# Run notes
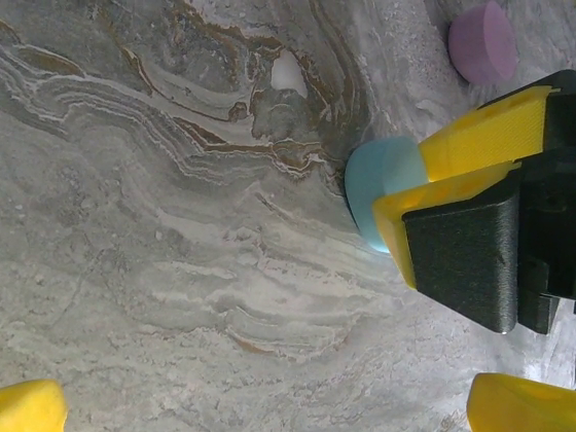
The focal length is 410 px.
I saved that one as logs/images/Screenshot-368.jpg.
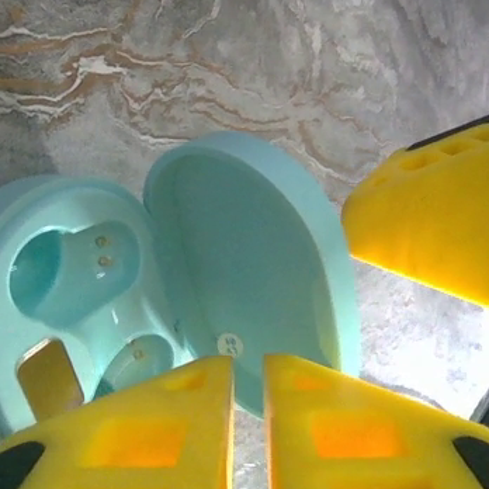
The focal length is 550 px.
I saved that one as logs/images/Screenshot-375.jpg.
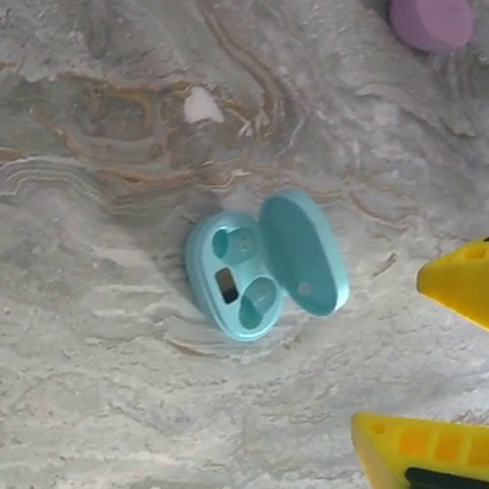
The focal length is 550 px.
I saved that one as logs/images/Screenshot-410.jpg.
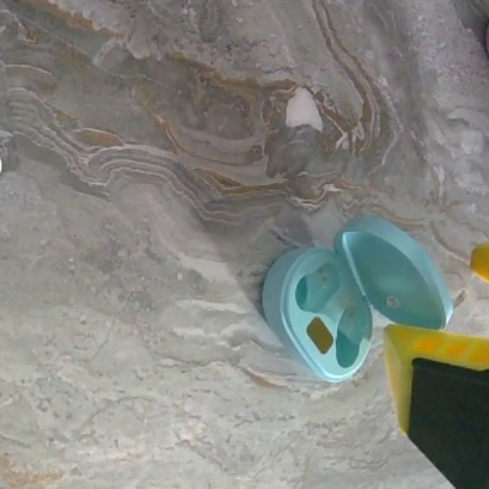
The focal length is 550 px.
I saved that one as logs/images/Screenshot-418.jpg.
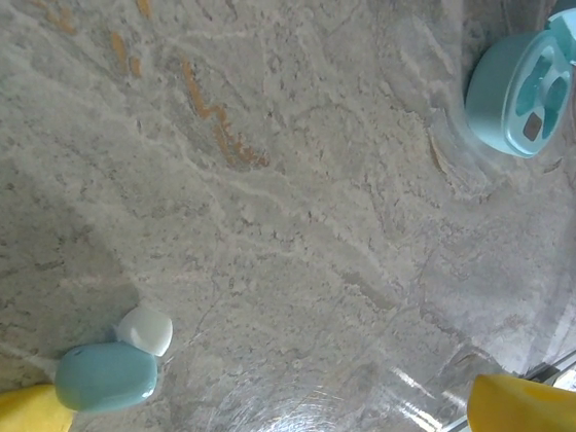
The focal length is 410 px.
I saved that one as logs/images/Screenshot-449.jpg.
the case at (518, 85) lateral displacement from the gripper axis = Right 3.4 inches.
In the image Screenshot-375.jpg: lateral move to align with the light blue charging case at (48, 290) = Left 1.2 inches.
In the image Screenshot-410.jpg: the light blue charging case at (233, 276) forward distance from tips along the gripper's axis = 5.2 inches.
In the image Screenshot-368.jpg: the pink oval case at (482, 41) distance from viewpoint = 9.7 inches.
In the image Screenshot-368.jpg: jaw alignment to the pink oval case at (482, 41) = Right 5.3 inches and up 3.2 inches.
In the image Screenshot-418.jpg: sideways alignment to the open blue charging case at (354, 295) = Right 1.8 inches.
